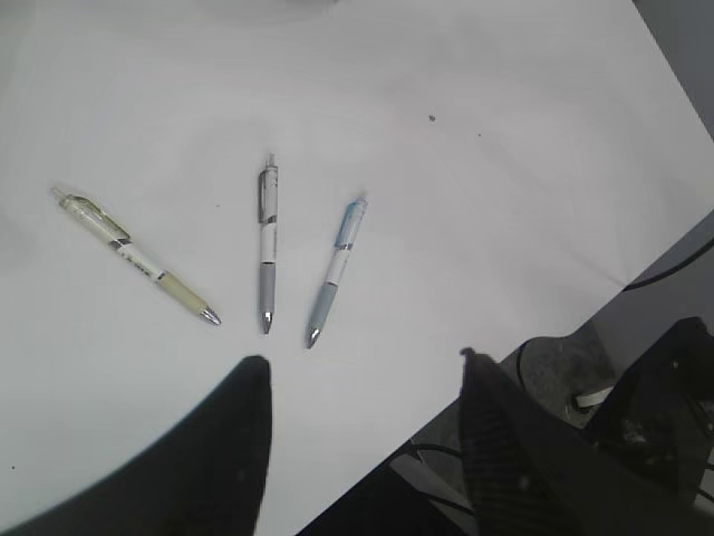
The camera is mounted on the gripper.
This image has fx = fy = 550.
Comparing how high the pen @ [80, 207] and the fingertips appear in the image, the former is higher.
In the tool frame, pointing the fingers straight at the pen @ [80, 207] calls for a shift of 0.198 m left and 0.039 m down.
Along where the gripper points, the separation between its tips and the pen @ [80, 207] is 0.270 m.
